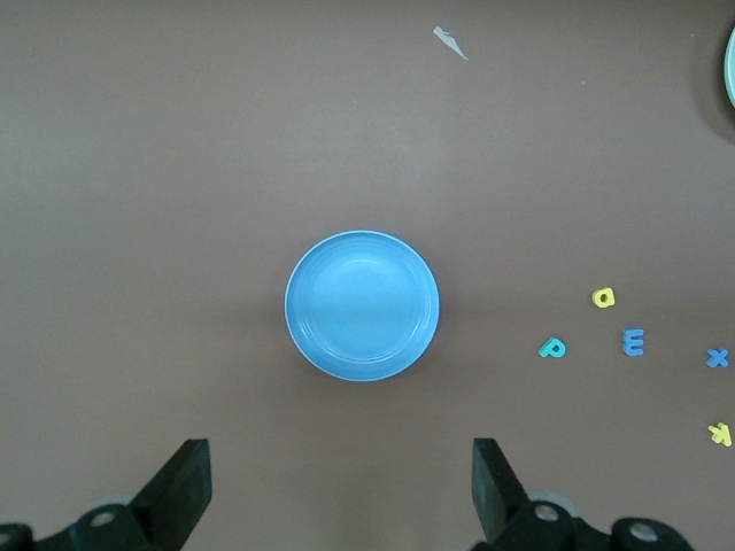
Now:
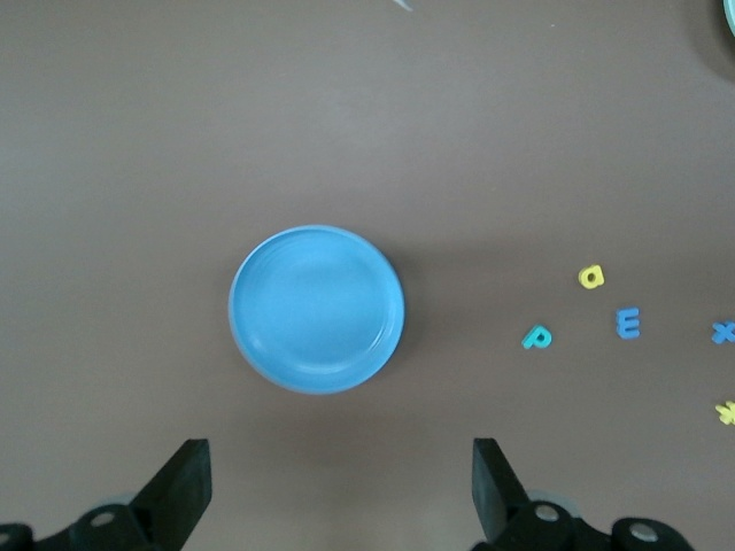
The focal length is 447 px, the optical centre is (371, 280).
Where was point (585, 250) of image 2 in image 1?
[599, 274]
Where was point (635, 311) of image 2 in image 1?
[640, 332]
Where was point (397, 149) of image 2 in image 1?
[445, 172]
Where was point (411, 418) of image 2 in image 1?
[434, 413]
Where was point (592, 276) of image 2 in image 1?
[604, 296]
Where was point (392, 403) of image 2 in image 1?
[418, 397]
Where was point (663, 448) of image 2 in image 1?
[659, 461]
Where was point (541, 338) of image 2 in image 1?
[556, 348]
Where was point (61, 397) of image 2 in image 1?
[119, 366]
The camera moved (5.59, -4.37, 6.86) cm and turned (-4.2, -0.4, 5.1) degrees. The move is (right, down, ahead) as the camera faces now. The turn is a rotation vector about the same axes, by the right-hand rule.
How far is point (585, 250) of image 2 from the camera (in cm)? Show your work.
Match in image 1: (599, 274)
Lens distortion: small
With the camera's turn undone = (599, 274) rotated by (4.2, 0.4, -5.1) degrees = (601, 220)
Disparity in y = 220 − 250 = -30 px
Pixels from centre = 220 − 280 = -60 px
Depth = (focal length × move down − pixels from centre × move ahead) / disparity = (447 × (-4.37) − (-60) × 6.86) / (-30) = (-1953.39 − (-411.6)) / (-30) = -1541.79 / (-30) = 51.4 cm
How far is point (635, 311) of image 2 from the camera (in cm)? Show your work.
Match in image 1: (640, 332)
Lens distortion: small
With the camera's turn undone = (640, 332) rotated by (4.2, 0.4, -5.1) degrees = (645, 275)
Disparity in y = 275 − 311 = -36 px
Pixels from centre = 275 − 280 = -5 px
Depth = (focal length × move down − pixels from centre × move ahead) / disparity = (447 × (-4.37) − (-5) × 6.86) / (-36) = (-1953.39 − (-34.3)) / (-36) = -1919.09 / (-36) = 53.3 cm
